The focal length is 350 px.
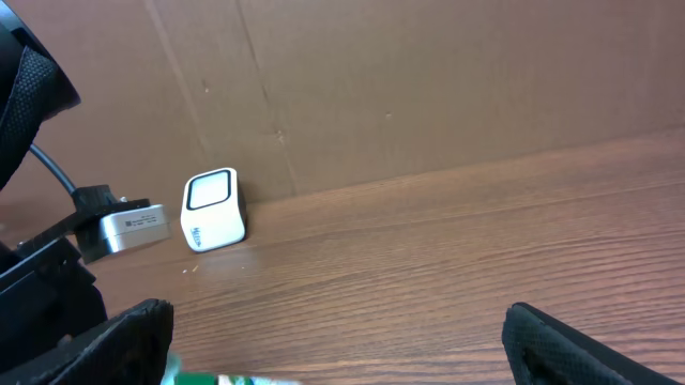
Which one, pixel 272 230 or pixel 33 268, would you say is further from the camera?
pixel 272 230

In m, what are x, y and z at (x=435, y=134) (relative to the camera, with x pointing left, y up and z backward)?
(-0.162, 0.097, -0.588)

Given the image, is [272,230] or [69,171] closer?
[272,230]

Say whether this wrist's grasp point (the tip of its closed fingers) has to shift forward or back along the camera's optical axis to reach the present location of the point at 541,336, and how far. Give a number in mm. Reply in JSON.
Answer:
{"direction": "back", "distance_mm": 17}

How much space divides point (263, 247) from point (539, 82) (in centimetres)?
49.5

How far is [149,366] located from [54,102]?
0.499 feet

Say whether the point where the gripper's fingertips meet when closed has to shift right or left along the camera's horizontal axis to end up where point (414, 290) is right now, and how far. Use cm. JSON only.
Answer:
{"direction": "right", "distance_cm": 7.9}

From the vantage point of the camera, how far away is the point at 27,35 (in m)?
0.152

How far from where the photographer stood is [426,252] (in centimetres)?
41.4

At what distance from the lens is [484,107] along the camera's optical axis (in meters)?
0.562

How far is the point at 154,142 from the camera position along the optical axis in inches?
25.13

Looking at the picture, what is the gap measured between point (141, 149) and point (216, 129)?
0.158 m

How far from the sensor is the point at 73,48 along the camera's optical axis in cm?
57.5

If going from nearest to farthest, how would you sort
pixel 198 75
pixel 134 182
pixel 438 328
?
pixel 438 328
pixel 198 75
pixel 134 182

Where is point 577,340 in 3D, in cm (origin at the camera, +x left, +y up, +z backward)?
(-4.8, -3.0, -6.9)

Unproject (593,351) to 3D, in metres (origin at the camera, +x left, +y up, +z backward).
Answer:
(-0.048, -0.030, -0.065)

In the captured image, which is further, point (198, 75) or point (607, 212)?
point (198, 75)

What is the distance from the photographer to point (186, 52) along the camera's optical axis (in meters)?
0.562

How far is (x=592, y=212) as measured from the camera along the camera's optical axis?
1.347ft

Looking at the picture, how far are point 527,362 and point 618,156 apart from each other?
1.905ft

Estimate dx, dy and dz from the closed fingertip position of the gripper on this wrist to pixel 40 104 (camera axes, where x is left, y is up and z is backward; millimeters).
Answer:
(142, 76, -69)

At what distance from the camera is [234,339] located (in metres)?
0.356

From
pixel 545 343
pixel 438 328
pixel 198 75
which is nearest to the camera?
pixel 545 343

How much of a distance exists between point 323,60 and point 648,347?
0.506 metres

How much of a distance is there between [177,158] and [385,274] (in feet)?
1.522

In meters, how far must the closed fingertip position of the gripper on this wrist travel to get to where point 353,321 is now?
0.265

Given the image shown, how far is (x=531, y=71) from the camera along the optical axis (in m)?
0.532
